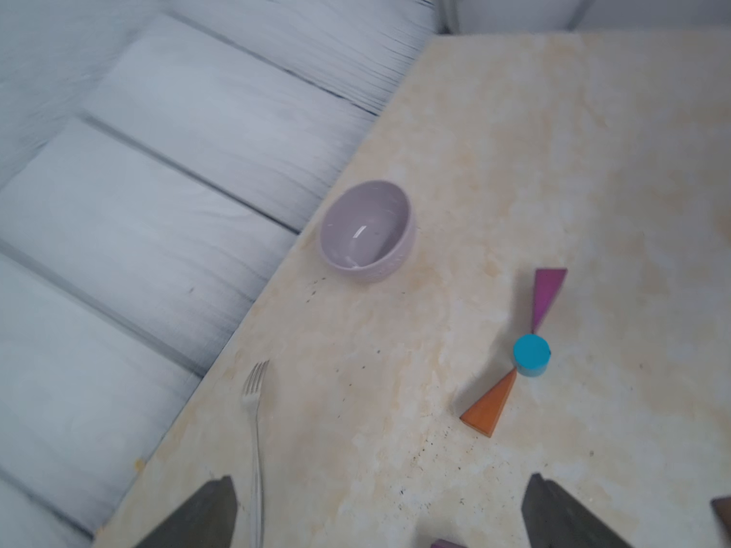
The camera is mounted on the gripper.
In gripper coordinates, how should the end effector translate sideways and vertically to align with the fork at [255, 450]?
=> Left 4.8 inches and down 7.8 inches.
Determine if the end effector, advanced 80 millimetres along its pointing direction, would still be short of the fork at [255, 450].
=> Yes.
